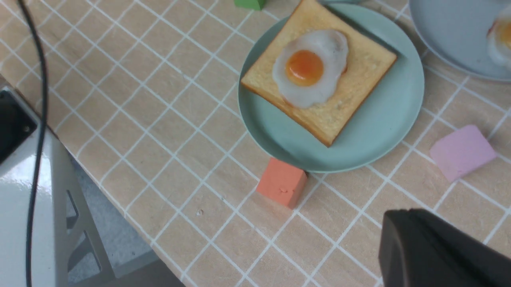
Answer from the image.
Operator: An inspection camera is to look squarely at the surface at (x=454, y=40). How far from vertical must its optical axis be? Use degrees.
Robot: 0
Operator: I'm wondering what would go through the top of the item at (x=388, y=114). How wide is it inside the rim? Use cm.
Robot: 17.9
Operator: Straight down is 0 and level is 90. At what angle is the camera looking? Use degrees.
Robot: 22
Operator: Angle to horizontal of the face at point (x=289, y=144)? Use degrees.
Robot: 2
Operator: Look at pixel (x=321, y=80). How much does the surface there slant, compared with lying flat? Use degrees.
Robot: 15
